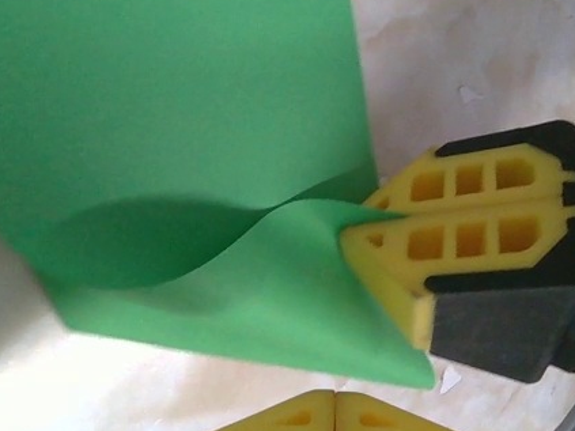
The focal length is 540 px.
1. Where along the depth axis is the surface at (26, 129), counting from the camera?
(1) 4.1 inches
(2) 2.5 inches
1
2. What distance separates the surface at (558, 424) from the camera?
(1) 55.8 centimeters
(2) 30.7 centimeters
2
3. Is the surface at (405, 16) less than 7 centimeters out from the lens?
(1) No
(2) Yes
1
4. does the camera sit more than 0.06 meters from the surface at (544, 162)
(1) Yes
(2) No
1
